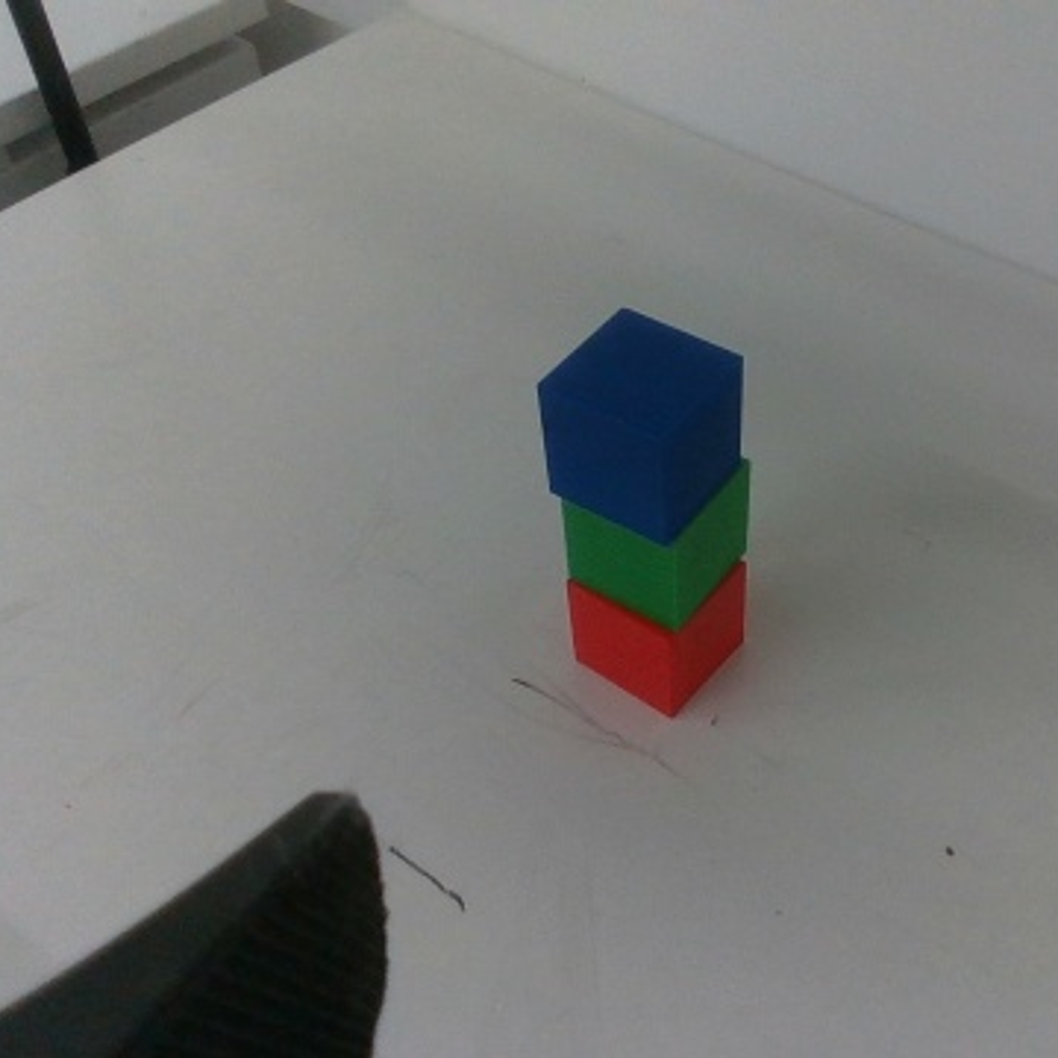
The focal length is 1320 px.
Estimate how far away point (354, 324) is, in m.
0.696
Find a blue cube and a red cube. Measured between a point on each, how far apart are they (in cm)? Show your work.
Blue cube: pixel (639, 398), depth ≈ 43.1 cm
Red cube: pixel (656, 662), depth ≈ 51.1 cm
Difference in the image plane ≈ 9.4 cm
Depth difference = 51.1 − 43.1 = 8.0 cm
Distance = √(difference in the image plane² + depth difference²) = √(9.4² + 8.0²) = 12.3 cm
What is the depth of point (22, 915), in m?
0.469
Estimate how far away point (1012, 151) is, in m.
0.699
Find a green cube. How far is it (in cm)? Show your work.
Pixel: (656, 577)
Edge pixels: (571, 577), (746, 537)
Size in pixels = √((746 − 571)² + (577 − 537)²) = 180 px
Actual size ≈ 6.8 cm
Depth = focal length × actual size / size in pixels = 1320 × 6.8 / 180 = 49.9 cm
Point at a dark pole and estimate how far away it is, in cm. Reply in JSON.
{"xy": [51, 57], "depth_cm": 82.4}
